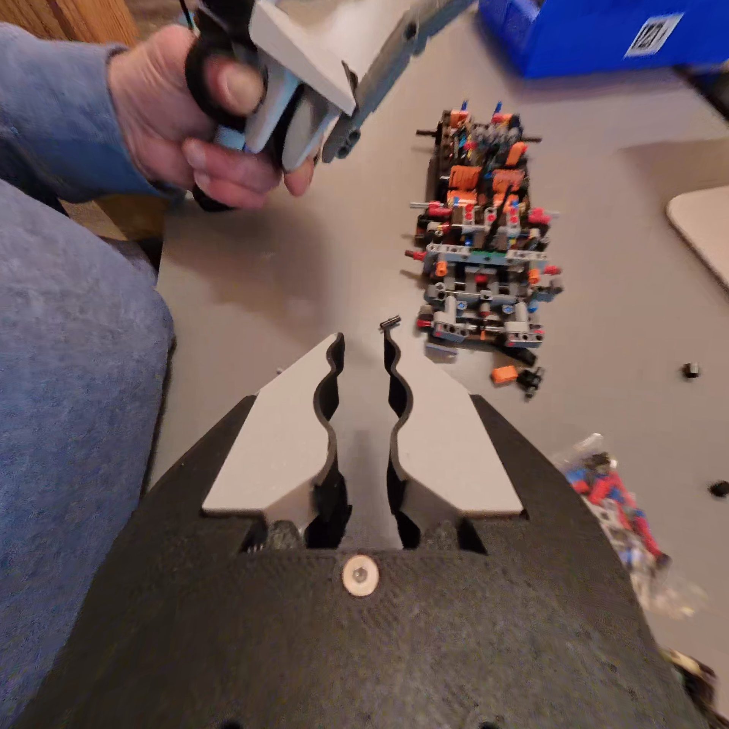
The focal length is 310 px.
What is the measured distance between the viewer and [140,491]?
181 mm

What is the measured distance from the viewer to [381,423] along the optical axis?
20.0cm

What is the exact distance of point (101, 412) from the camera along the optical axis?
0.152 metres

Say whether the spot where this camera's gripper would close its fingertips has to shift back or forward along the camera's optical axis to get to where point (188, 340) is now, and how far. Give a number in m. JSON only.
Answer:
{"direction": "forward", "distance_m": 0.070}

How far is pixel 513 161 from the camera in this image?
241mm

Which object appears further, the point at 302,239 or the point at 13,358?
the point at 302,239

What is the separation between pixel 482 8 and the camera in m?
0.407

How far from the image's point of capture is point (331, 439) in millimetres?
79

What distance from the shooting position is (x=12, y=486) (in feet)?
0.372

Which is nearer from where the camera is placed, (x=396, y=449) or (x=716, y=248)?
(x=396, y=449)

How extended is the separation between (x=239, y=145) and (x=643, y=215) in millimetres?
343

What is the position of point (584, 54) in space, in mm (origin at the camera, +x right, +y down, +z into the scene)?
(249, -351, 347)

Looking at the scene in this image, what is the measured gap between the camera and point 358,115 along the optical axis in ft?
0.451

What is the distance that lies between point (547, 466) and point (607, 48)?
0.522 m

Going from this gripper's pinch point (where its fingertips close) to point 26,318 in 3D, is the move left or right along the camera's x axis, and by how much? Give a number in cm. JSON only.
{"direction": "left", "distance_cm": 14.4}

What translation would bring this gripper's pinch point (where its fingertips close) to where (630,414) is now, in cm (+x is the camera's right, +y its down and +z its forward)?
(17.5, 4.8, 5.0)

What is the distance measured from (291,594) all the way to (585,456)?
20.2 centimetres

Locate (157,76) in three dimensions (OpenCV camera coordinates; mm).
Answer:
(-121, -168, 179)

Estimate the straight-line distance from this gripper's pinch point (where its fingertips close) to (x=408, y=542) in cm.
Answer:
11.9

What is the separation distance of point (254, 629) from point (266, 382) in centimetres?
17.7

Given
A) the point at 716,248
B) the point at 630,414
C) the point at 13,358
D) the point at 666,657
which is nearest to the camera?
the point at 13,358

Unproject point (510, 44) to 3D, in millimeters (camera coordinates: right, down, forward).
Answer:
(172, -378, 361)

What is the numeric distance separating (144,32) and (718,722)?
324.2 centimetres

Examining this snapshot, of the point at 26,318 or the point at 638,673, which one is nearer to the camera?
the point at 638,673

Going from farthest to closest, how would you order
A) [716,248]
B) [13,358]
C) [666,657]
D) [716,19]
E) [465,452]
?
[716,19] → [716,248] → [666,657] → [13,358] → [465,452]

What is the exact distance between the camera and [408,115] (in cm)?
33.4

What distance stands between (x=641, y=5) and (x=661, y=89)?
0.089m
